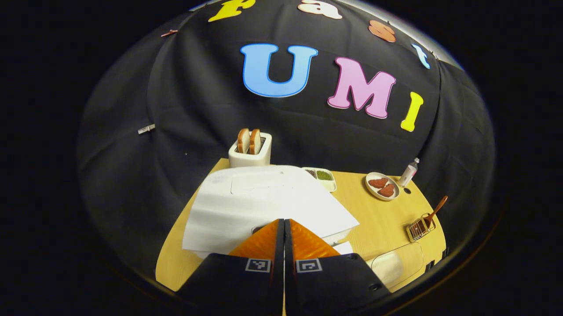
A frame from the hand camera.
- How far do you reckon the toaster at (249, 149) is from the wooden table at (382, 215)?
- 55.7 cm
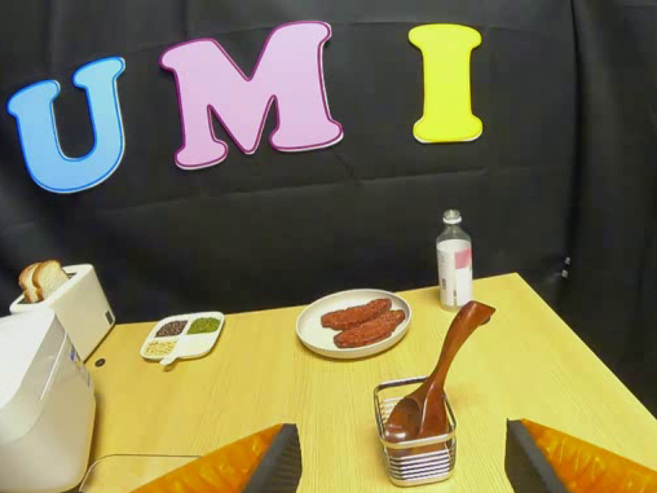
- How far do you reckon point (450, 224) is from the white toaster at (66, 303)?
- 73.2 cm
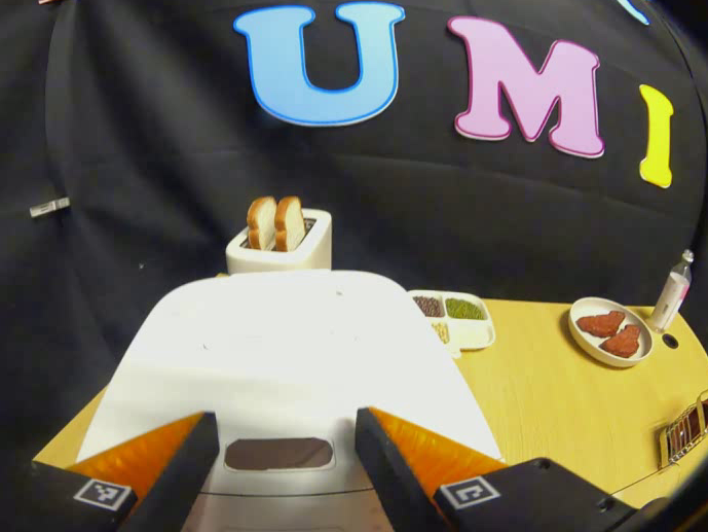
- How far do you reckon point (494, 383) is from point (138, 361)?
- 41.6 cm
